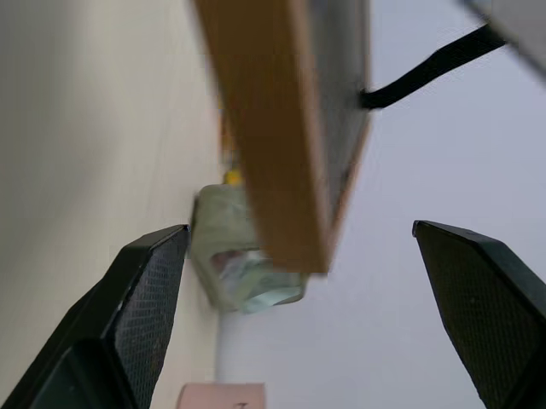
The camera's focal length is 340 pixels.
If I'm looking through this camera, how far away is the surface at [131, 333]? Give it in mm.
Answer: 62 millimeters.
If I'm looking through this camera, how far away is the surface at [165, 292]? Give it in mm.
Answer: 80 millimeters.
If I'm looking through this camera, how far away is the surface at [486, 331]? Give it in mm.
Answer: 67 millimeters.
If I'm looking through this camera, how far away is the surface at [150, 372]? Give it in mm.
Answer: 71 millimeters.
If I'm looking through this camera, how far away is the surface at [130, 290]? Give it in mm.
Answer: 63 millimeters.
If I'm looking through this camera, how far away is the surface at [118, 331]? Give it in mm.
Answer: 57 millimeters.
